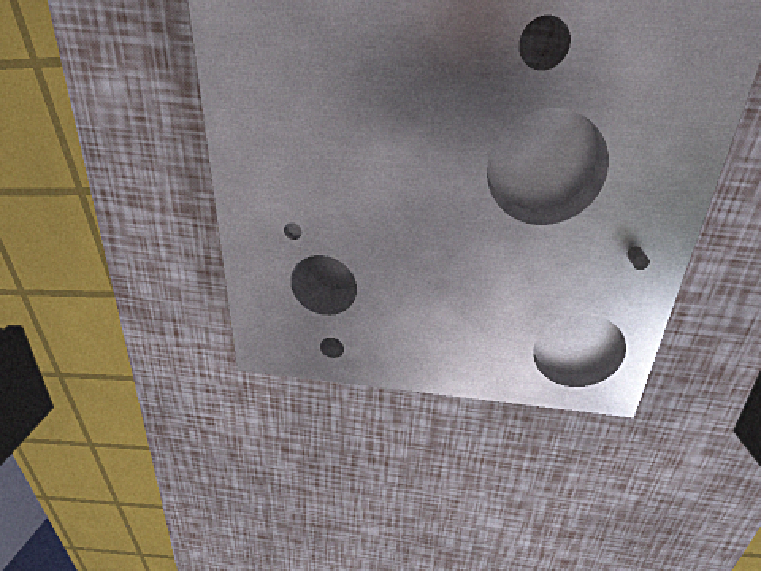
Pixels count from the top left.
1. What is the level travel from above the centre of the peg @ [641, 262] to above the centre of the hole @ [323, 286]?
0.130 m.
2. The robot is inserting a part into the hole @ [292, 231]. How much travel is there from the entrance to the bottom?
0.005 m.
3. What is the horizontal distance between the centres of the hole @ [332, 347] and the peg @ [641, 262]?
0.138 m.
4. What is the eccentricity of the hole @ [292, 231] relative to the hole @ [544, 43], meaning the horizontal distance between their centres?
0.119 m.
